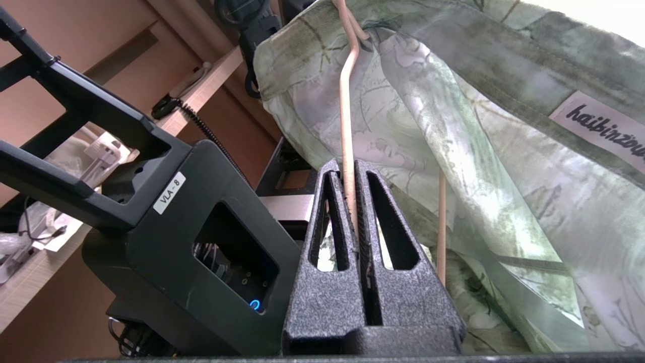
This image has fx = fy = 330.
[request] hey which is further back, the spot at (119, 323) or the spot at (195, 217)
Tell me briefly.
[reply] That would be the spot at (119, 323).
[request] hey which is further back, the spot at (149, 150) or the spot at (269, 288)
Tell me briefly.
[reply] That would be the spot at (269, 288).
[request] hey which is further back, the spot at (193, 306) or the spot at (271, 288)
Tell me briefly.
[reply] That would be the spot at (271, 288).
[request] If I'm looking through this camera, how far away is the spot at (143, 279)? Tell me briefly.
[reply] 24.8 centimetres from the camera.
